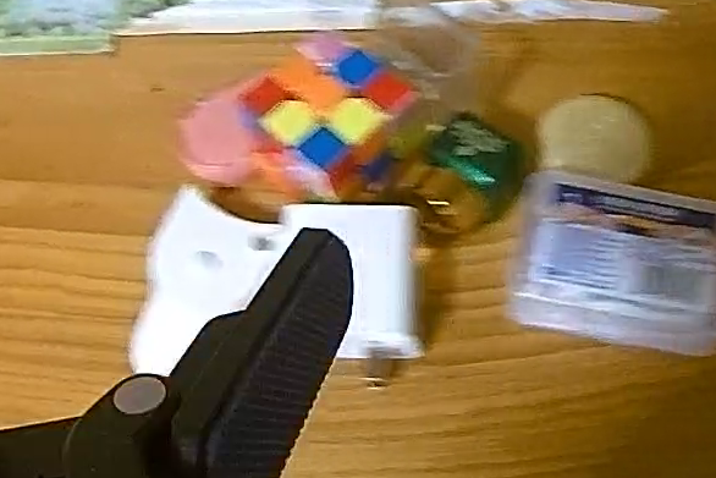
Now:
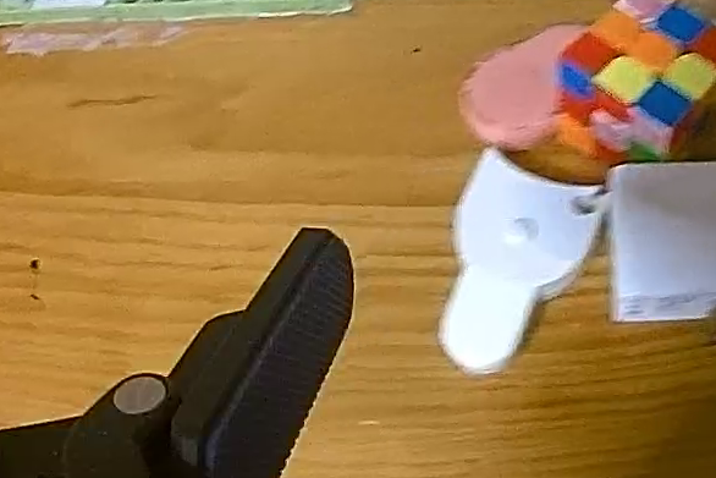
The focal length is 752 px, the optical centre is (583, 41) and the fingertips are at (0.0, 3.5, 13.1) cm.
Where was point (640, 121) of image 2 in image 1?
[300, 164]
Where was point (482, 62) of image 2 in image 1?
[201, 102]
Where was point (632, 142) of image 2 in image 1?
[309, 183]
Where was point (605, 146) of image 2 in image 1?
[297, 185]
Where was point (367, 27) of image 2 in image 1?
[122, 66]
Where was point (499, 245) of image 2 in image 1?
[184, 275]
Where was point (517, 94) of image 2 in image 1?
[221, 134]
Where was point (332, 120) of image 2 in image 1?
[80, 153]
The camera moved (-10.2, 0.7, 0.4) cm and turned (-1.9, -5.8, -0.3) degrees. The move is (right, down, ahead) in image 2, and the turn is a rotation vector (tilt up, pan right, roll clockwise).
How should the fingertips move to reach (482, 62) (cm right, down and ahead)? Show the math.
Same point in image 1: (201, 102)
Lens distortion: too large to triangulate
Depth ≈ 33.7 cm
Right of the camera = (x - centre x) * depth / focal length = (482 - 583) * 33.7 / 752 = -4.5 cm
Down from the camera = (y - centre y) * depth / focal length = (62 - 41) * 33.7 / 752 = 0.9 cm
From the fingertips = (right, down, depth) - fingertips = (-4.5, 0.9, 33.7) - (0.0, 3.5, 13.1) = (-4.5, -2.6, 20.6) cm
Between the fingers? no
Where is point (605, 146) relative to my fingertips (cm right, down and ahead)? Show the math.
Same point in image 1: (297, 185)
Lens distortion: too large to triangulate
Depth ≈ 30.8 cm
Right of the camera = (x - centre x) * depth / focal length = (605 - 583) * 30.8 / 752 = 0.9 cm
Down from the camera = (y - centre y) * depth / focal length = (146 - 41) * 30.8 / 752 = 4.3 cm
From the fingertips = (right, down, depth) - fingertips = (0.9, 4.3, 30.8) - (0.0, 3.5, 13.1) = (0.9, 0.8, 17.7) cm
Between the fingers? no
